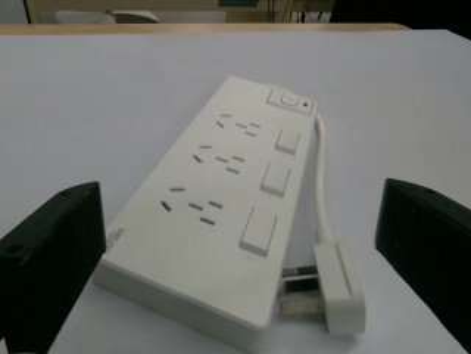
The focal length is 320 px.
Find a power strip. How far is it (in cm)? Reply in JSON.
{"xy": [192, 261], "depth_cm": 14.7}
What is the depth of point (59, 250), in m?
0.075
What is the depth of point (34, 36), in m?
0.357
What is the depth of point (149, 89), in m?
0.302
